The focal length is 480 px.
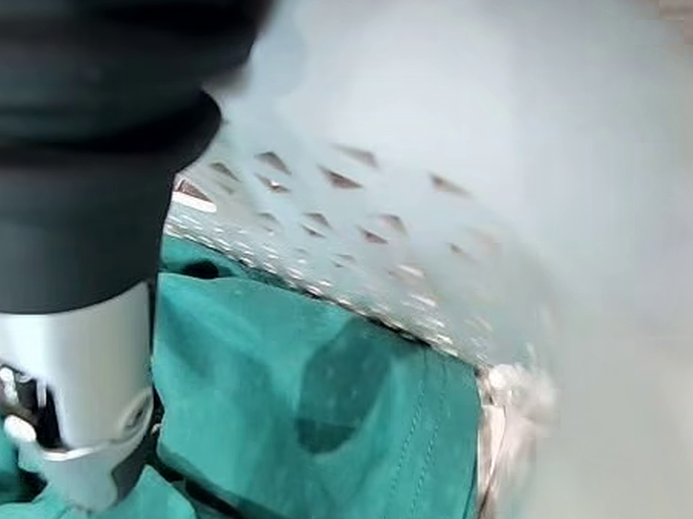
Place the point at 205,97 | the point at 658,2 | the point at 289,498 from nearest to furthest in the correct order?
the point at 205,97 < the point at 289,498 < the point at 658,2

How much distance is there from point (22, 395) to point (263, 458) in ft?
0.30

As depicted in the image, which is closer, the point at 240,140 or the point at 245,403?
the point at 240,140

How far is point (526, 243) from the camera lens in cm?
7.4

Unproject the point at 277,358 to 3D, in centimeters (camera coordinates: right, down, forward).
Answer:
(-2.3, 3.3, 16.0)

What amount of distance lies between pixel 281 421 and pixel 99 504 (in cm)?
5.7

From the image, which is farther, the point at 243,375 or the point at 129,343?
the point at 243,375

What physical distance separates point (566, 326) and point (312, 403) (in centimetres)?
9.1

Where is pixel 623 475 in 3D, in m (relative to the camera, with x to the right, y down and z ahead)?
(0.044, 0.034, 0.082)

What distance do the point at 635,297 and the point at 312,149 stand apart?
5.0 cm

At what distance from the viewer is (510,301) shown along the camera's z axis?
9.5 cm

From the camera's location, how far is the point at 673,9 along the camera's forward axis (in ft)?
1.81

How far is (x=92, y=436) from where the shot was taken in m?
0.08

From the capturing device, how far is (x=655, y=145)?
0.05 m

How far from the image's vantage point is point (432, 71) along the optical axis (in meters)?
0.06

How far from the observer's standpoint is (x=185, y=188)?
0.12 metres

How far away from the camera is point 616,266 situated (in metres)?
0.07

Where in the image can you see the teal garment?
[309, 415]
